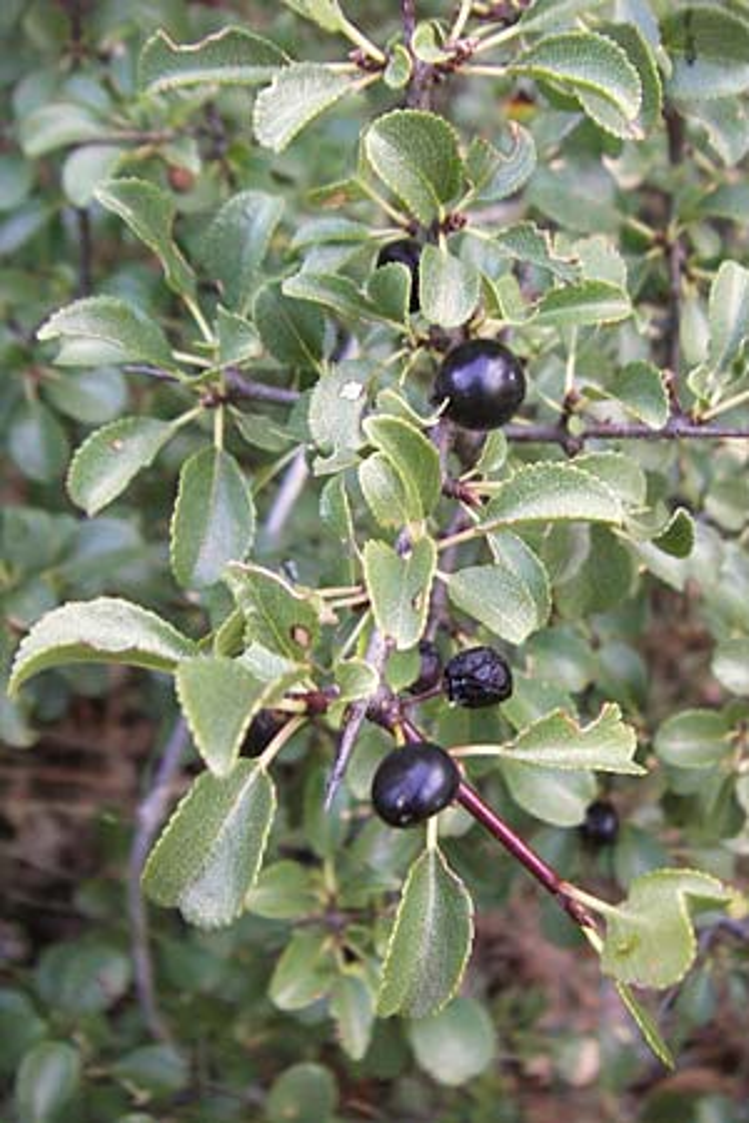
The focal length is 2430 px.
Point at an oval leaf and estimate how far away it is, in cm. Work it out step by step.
Location: (428, 942)
Edges: (410, 1016), (443, 857)
Apparent span = √((443 − 410)² + (1016 − 857)²) = 162 px
True span ≈ 1.3 cm
Distance from the camera = focal length × true span ÷ apparent span = 2430 × 1.3 ÷ 162 = 19.5 cm
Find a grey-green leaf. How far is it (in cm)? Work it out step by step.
Location: (98, 640)
Edges: (21, 645), (190, 640)
Apparent span = √((190 − 21)² + (645 − 640)²) = 169 px
True span ≈ 1.3 cm
Distance from the camera = focal length × true span ÷ apparent span = 2430 × 1.3 ÷ 169 = 18.7 cm
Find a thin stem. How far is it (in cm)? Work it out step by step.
Location: (136, 867)
Edges: (153, 1036), (181, 717)
Apparent span = √((181 − 153)² + (1036 − 717)²) = 320 px
True span ≈ 4.0 cm
Distance from the camera = focal length × true span ÷ apparent span = 2430 × 4.0 ÷ 320 = 30.4 cm
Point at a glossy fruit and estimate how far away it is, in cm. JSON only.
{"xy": [480, 385], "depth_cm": 21.1}
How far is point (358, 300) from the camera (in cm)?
21.7
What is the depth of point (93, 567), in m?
0.296
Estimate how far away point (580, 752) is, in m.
0.199
